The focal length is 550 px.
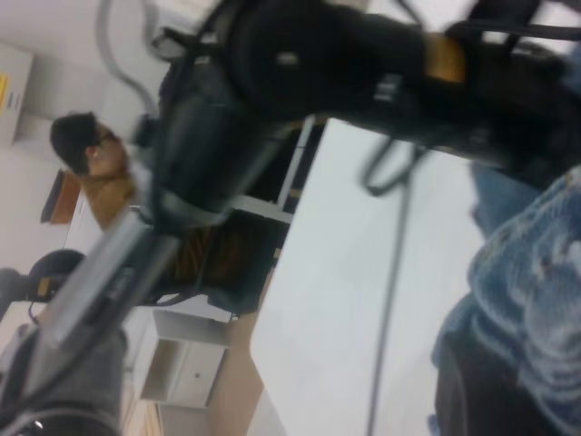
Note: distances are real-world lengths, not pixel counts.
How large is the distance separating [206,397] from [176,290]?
5.454 feet

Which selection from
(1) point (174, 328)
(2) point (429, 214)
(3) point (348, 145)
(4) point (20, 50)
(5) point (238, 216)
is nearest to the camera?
(2) point (429, 214)

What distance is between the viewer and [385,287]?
1.983 feet

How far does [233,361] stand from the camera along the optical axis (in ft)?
11.40

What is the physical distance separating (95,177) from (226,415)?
72.01 inches

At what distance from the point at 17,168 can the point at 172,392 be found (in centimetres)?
165.7

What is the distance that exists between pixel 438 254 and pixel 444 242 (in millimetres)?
13

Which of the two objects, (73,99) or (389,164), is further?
(73,99)

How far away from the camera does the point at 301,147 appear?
5.624ft

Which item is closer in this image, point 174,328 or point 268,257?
point 268,257

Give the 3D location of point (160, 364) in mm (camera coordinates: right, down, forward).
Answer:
(-795, 897, 3526)

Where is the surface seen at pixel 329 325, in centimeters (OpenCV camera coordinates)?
(5.6, 12.8, 69.5)

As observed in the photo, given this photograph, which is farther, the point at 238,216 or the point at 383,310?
the point at 238,216

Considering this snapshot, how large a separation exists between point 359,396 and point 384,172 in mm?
261

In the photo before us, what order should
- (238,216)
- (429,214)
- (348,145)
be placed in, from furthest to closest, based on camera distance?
1. (238,216)
2. (348,145)
3. (429,214)

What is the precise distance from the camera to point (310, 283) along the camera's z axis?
773 mm

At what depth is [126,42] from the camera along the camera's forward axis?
320.0cm

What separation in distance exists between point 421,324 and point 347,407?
148 mm

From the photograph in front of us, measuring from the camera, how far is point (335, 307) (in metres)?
0.69

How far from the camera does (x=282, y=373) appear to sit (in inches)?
30.78

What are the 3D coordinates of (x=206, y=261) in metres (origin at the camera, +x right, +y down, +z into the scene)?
(-0.311, 0.148, 2.173)

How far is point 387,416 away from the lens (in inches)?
21.58

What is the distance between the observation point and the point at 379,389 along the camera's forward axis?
568 millimetres
